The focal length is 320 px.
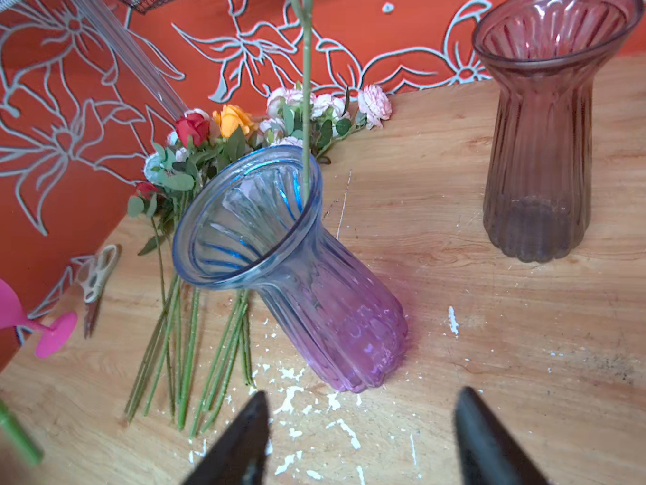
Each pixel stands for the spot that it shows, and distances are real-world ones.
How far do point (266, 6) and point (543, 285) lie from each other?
65.4cm

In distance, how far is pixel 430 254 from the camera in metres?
0.378

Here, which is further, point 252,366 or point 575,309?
point 252,366

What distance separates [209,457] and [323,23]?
0.686 m

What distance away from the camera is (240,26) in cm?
66.4

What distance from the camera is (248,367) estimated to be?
0.407 meters

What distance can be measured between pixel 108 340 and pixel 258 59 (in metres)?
0.569

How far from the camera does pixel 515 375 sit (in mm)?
273

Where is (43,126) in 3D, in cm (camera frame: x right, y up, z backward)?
(-54.6, 21.6, -70.1)

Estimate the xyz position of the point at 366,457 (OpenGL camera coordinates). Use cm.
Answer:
(4.1, -18.1, -29.6)

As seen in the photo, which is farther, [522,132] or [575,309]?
[575,309]

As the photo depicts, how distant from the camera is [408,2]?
1.688ft

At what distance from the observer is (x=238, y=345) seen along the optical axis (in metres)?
0.435

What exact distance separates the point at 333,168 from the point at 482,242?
28.6 centimetres

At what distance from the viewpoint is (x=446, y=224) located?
0.391m

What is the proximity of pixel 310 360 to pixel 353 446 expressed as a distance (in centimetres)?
9.6

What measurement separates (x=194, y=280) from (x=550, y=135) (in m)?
0.257

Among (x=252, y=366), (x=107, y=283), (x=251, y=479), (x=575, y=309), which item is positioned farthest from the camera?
(x=107, y=283)

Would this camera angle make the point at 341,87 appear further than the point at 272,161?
Yes

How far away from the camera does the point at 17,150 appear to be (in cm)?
67.3

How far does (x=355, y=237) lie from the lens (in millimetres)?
447

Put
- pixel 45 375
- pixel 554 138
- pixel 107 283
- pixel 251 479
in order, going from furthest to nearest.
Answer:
pixel 107 283, pixel 45 375, pixel 554 138, pixel 251 479

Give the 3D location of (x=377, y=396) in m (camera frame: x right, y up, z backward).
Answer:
(0.055, -0.142, -0.320)
